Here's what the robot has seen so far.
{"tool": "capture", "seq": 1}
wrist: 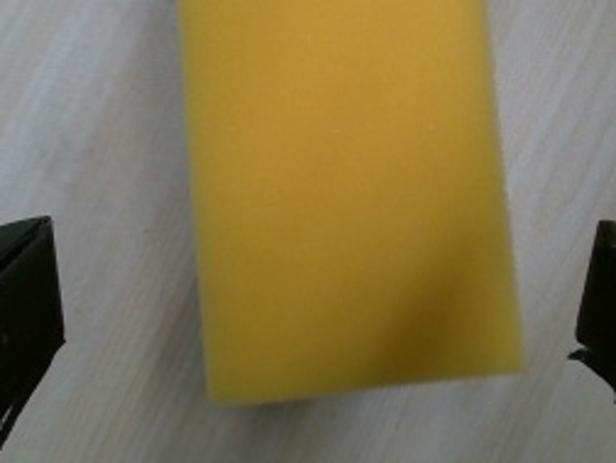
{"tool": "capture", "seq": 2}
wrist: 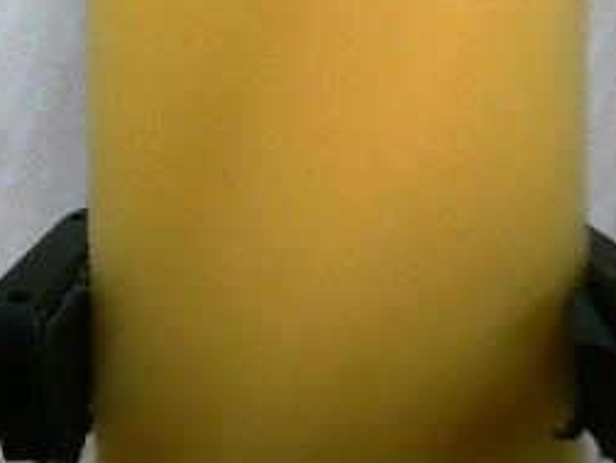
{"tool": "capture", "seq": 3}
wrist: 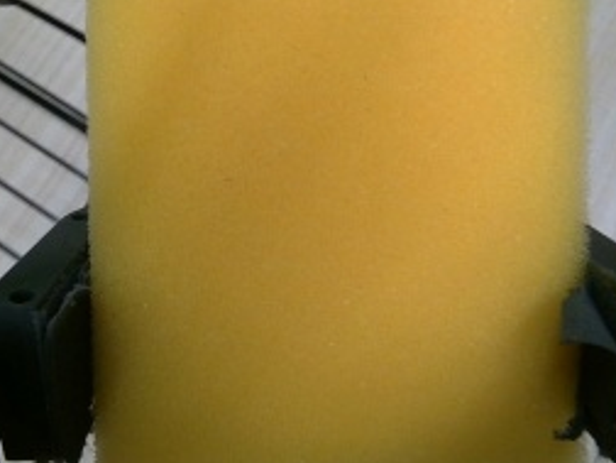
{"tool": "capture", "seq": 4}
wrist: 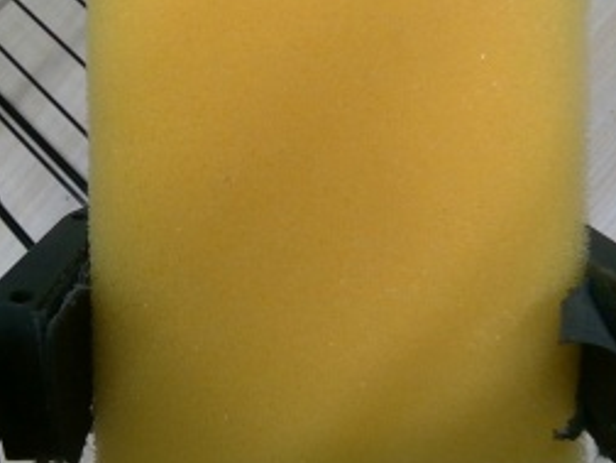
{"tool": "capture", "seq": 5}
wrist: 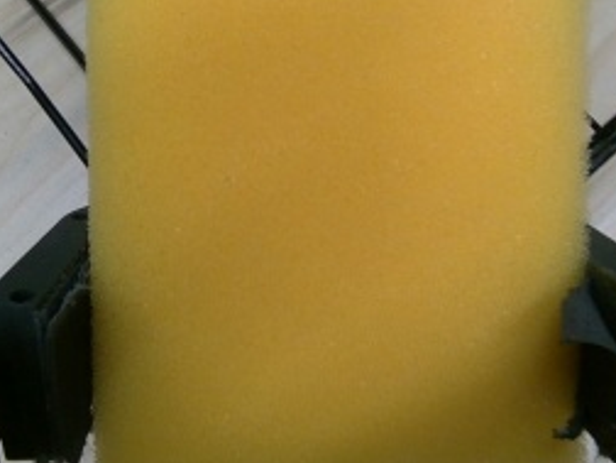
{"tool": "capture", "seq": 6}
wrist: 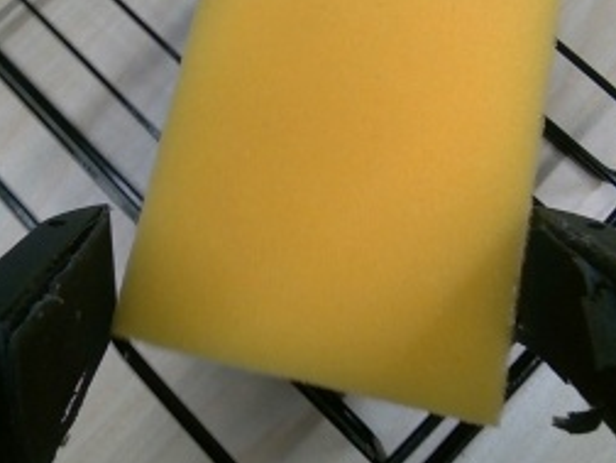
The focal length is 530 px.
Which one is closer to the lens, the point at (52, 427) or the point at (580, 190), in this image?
The point at (52, 427), it seems.
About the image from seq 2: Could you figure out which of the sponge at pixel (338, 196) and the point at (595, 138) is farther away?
the point at (595, 138)
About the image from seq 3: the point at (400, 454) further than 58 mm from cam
yes
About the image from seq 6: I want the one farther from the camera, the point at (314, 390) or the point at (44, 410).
The point at (314, 390) is the farther one.
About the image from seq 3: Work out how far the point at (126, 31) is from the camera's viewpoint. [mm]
Around 67 mm.
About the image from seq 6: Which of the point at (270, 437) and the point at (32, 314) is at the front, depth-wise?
The point at (32, 314) is the nearer one.
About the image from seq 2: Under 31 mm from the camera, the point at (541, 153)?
no
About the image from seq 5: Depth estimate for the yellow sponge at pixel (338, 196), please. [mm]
Maybe 72 mm.
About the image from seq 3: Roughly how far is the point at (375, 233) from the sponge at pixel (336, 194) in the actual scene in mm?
The distance is about 8 mm.
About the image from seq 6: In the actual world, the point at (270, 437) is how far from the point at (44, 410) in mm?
Approximately 94 mm.
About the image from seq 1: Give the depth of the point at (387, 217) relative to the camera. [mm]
It's roughly 108 mm from the lens.
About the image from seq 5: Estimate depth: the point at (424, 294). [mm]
It's about 75 mm away.
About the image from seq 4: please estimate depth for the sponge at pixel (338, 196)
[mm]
It's roughly 72 mm from the lens.
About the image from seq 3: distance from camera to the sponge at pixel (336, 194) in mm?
I'd say 71 mm.
